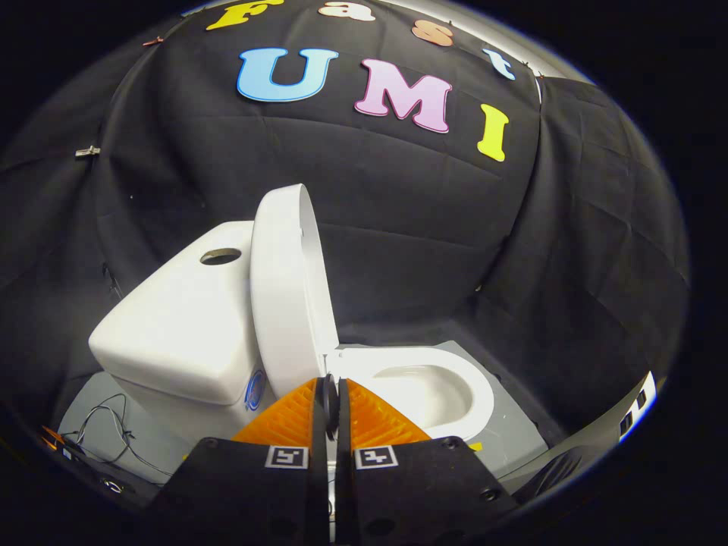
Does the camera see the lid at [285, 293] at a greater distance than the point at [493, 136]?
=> no
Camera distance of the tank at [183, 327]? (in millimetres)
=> 124
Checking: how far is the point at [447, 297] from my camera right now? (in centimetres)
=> 113
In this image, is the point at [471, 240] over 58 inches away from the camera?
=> no
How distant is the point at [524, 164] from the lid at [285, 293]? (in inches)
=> 49
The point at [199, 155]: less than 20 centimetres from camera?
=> no
